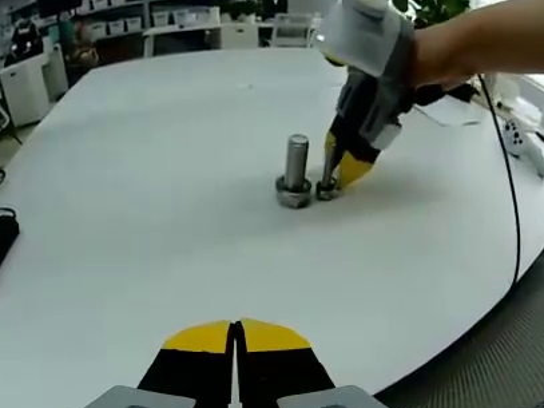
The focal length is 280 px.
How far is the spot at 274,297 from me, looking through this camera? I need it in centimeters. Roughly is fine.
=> About 20 centimeters.
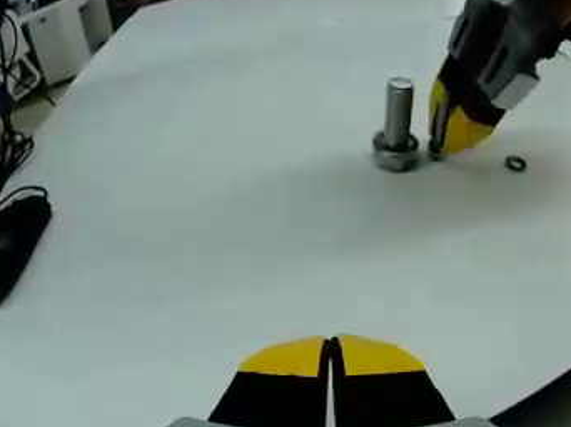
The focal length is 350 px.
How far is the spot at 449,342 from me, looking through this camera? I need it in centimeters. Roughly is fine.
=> About 16 centimeters.
